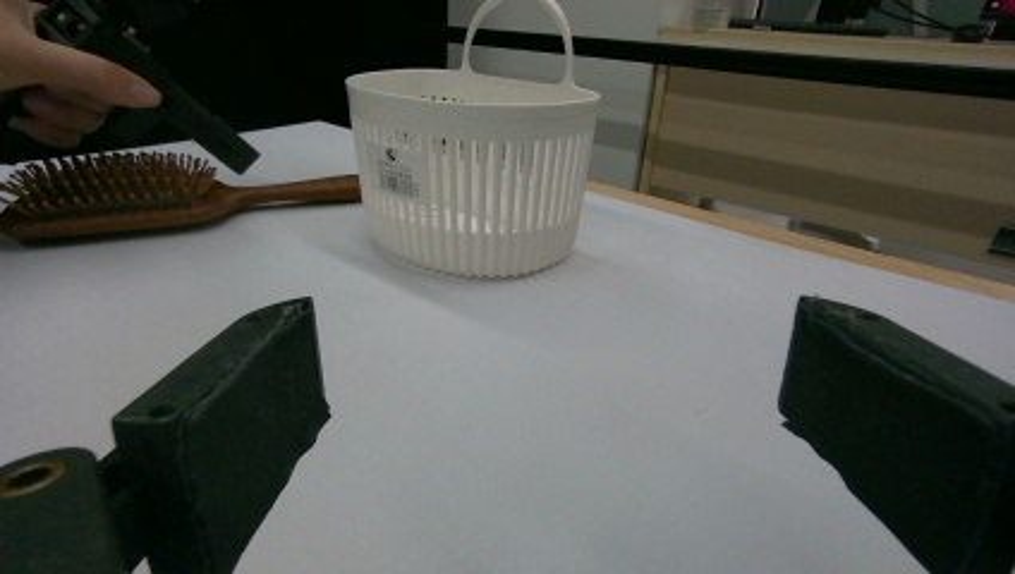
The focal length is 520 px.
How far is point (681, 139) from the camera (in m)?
1.422
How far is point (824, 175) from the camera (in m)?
1.246
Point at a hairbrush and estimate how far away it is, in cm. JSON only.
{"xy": [123, 194], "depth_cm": 34.4}
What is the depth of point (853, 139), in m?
1.181
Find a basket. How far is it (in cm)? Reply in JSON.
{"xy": [479, 168], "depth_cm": 27.6}
